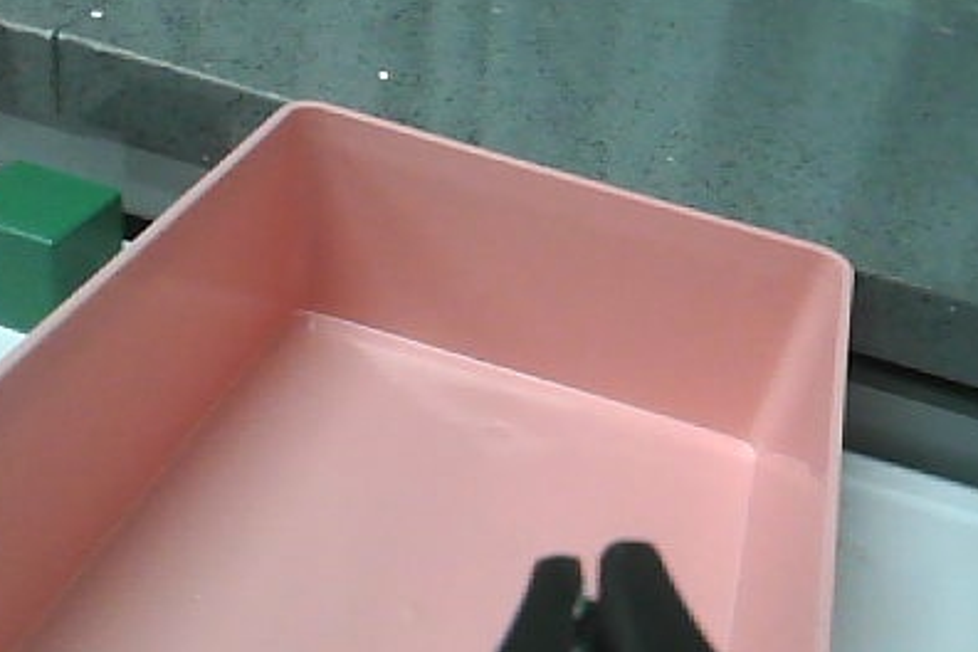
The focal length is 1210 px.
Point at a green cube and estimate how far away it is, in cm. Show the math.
Position in the image: (33, 228)
Edge pixels: (0, 322), (50, 172)
Apparent size = √((50 - 0)² + (322 - 172)²) = 158 px
Actual size ≈ 6.5 cm
Distance = focal length × actual size / apparent size = 1210 × 6.5 / 158 = 49.8 cm
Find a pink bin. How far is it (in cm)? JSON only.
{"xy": [191, 574], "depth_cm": 41.5}
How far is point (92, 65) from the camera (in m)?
0.523
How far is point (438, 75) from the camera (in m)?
0.570
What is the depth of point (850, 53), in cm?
71.3
